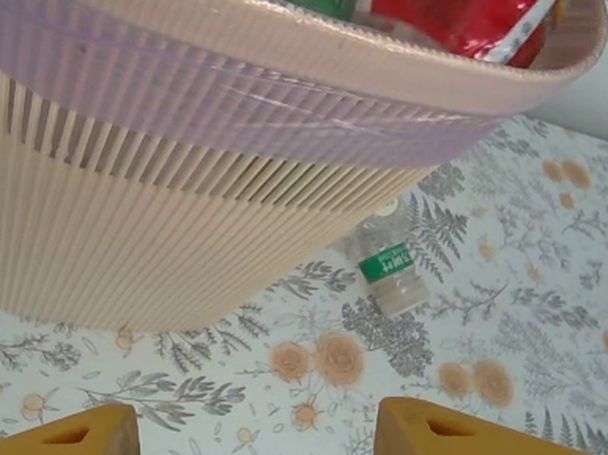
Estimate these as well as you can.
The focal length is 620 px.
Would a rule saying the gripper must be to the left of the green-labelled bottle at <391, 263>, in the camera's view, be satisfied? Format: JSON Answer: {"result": "yes"}
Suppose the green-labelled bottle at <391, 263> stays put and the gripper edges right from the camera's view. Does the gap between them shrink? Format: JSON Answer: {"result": "yes"}
